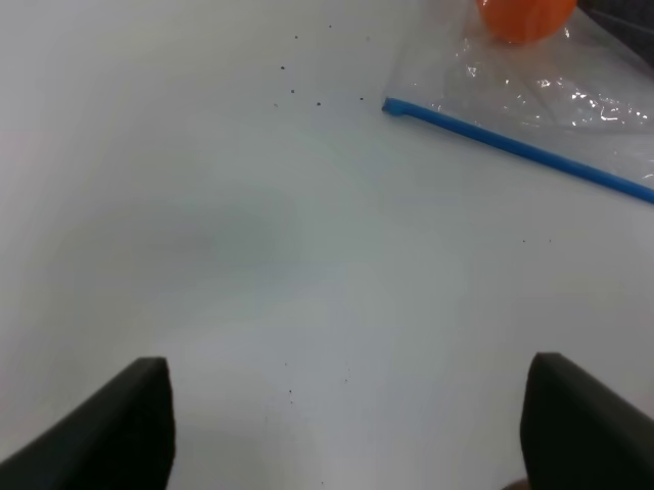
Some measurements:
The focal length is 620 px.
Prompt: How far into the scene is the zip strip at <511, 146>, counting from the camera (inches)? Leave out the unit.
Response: 14.9

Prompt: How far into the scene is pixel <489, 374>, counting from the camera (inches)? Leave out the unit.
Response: 13.5

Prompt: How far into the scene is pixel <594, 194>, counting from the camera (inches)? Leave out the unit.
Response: 15.1

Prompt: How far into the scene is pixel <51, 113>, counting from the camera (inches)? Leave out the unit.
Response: 13.3

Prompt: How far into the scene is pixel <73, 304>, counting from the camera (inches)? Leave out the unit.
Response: 12.5

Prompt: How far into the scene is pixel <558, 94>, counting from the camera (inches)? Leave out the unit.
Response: 15.6

